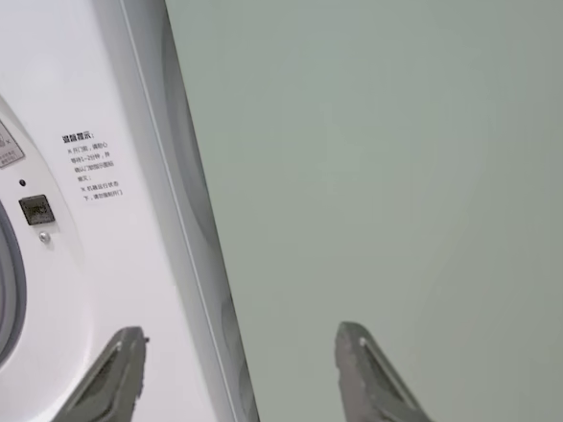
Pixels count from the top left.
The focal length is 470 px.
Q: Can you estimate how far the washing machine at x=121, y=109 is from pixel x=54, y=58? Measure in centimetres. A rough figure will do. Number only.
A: 5
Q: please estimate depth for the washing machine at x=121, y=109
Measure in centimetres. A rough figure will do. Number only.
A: 30
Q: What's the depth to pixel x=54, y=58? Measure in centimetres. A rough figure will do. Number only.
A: 29
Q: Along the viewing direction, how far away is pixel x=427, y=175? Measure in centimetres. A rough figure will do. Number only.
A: 33
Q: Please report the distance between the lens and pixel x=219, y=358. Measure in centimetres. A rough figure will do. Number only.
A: 40
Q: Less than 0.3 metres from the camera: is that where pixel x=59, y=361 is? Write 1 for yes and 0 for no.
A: 0
